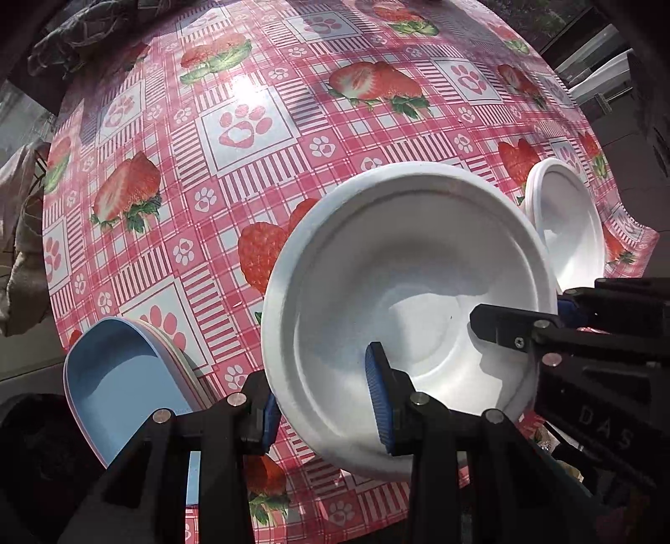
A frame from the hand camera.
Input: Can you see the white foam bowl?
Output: Yes.
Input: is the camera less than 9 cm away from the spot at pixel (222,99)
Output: No.
